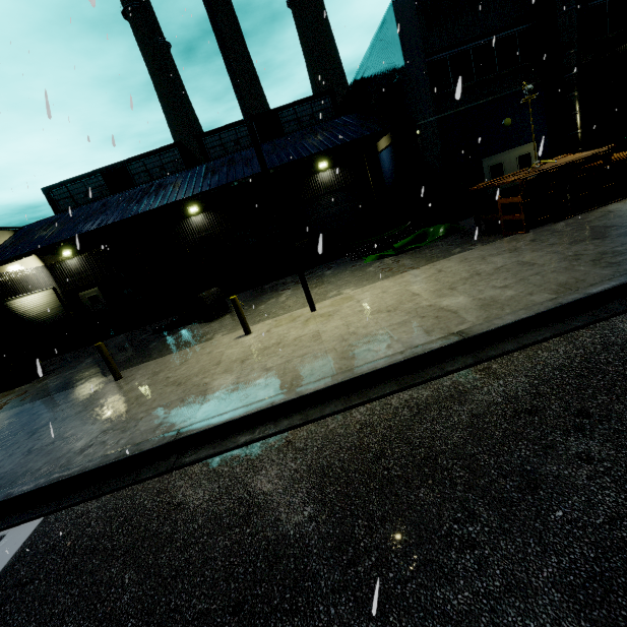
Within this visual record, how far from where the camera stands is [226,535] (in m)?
3.54

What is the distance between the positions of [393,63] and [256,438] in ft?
63.0

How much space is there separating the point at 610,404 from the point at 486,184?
10272 mm

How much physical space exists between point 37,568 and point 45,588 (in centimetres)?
50

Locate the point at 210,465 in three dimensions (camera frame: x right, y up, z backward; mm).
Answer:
(-1514, -2249, -4769)

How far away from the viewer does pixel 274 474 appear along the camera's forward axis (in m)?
4.18

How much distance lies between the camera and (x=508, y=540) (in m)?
2.61

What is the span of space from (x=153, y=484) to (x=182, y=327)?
10527mm

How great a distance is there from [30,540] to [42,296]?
2280 centimetres

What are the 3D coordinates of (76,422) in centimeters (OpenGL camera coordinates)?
(-543, -250, -745)

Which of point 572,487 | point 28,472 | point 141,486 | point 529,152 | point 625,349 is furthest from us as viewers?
point 529,152

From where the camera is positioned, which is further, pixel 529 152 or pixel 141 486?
pixel 529 152

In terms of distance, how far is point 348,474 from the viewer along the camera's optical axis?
3789 mm

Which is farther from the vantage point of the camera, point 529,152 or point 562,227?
point 529,152

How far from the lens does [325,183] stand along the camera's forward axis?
76.1 ft

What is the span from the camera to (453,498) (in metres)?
3.09

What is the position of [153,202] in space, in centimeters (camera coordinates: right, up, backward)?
(-872, 604, -1787)

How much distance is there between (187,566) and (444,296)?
6602 mm

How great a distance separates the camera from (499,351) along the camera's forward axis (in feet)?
16.4

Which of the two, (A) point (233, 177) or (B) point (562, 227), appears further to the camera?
(A) point (233, 177)

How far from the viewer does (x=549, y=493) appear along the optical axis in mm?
2846

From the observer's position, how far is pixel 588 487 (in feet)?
9.14

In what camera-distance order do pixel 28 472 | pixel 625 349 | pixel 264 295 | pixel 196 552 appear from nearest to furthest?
1. pixel 196 552
2. pixel 625 349
3. pixel 28 472
4. pixel 264 295
